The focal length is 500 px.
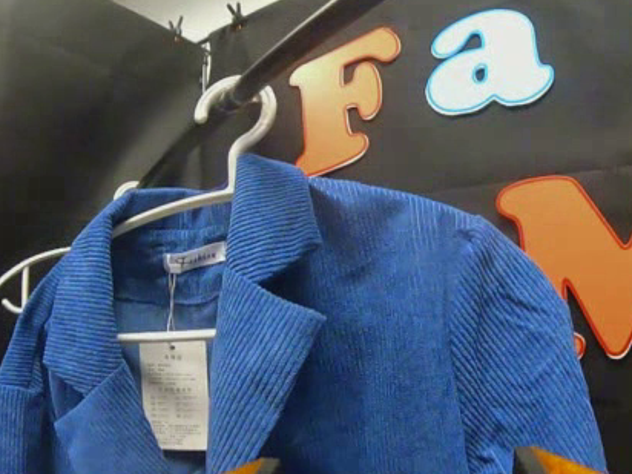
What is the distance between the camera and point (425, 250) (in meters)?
0.281

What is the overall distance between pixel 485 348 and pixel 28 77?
1017mm

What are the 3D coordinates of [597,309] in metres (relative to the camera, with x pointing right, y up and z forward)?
(0.411, -0.120, 0.628)

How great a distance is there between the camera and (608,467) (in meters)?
0.573

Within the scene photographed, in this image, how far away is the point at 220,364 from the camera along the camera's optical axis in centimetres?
26.7

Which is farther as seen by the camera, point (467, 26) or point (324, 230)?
point (467, 26)

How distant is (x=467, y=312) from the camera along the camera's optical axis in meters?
0.266

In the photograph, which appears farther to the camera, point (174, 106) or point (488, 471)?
point (174, 106)

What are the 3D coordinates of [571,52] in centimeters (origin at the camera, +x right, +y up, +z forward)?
(42.0, 36.2, 69.6)

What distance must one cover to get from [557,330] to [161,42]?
1247 mm

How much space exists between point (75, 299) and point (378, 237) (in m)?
0.213

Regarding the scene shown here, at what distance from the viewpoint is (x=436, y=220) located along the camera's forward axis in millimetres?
286

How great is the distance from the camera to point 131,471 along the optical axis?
0.289 m

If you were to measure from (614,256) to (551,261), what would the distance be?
3.96 inches

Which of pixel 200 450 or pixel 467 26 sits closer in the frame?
pixel 200 450

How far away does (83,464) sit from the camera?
0.290 metres

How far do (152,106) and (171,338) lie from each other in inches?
37.43

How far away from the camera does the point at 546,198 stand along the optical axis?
0.704 meters

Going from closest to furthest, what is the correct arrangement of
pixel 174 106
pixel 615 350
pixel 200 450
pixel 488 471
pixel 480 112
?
pixel 488 471 < pixel 200 450 < pixel 615 350 < pixel 480 112 < pixel 174 106

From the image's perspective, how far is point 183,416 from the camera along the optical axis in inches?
13.06

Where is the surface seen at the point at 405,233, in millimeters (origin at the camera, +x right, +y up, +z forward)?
(53, 2, 287)

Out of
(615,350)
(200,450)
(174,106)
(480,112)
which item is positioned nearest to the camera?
(200,450)

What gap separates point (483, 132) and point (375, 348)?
64.0cm
